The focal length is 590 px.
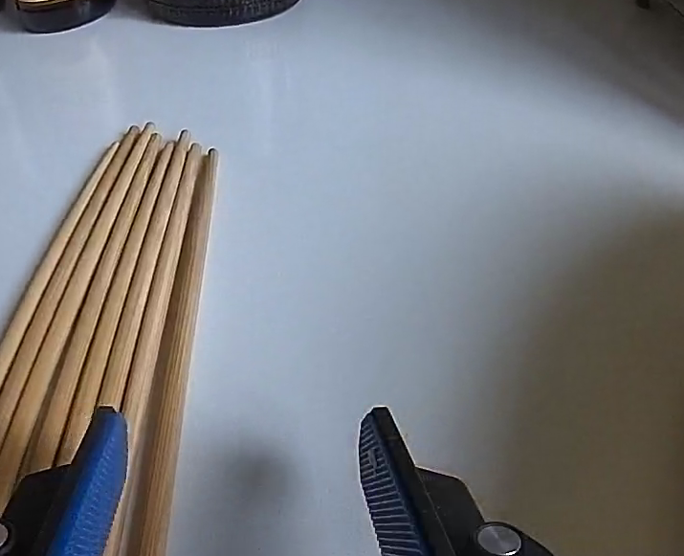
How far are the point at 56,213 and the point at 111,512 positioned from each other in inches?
5.49

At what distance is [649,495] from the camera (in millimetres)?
146

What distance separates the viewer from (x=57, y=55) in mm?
290

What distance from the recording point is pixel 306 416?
157 millimetres

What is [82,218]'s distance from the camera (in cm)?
19.6

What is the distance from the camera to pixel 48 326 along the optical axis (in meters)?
0.166

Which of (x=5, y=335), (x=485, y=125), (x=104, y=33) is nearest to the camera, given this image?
(x=5, y=335)

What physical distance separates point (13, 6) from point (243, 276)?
324 mm

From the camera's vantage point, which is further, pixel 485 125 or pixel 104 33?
pixel 104 33

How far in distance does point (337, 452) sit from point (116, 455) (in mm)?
62

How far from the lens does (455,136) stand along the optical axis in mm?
248

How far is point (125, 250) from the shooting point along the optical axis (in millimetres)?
187

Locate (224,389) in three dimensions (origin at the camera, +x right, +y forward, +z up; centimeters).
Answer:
(-3.3, 16.1, -3.1)

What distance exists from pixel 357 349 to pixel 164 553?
0.262 feet

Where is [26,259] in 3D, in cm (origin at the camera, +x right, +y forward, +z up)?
(-11.2, 18.8, 0.7)

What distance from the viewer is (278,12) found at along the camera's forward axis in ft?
1.051

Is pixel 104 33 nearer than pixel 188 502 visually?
No

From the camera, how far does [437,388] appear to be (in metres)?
0.166

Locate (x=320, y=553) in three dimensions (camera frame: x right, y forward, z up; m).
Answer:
(-0.003, 0.132, -0.067)

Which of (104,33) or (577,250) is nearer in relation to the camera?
(577,250)

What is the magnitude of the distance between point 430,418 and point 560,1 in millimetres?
351

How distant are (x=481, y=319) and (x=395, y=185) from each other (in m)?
0.066

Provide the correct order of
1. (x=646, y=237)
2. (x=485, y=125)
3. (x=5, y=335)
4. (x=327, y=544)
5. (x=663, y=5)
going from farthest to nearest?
(x=663, y=5)
(x=485, y=125)
(x=646, y=237)
(x=5, y=335)
(x=327, y=544)
